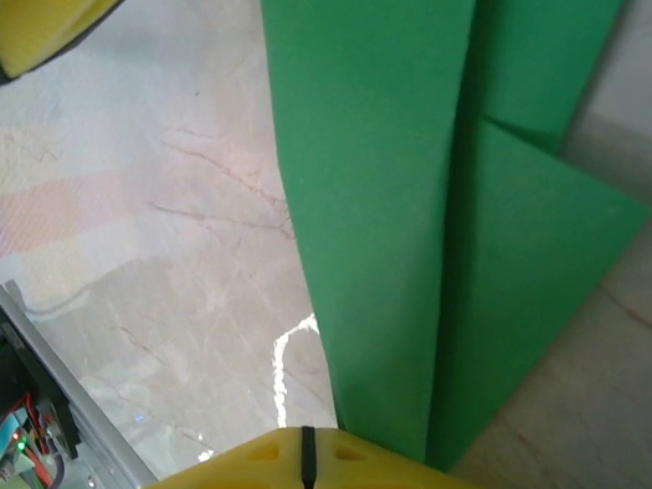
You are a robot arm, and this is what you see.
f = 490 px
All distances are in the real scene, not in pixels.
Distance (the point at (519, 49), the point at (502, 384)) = 4.1 centimetres.
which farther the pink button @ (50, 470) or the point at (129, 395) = Not visible.
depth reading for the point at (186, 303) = 13.2 centimetres.
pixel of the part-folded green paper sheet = (381, 190)
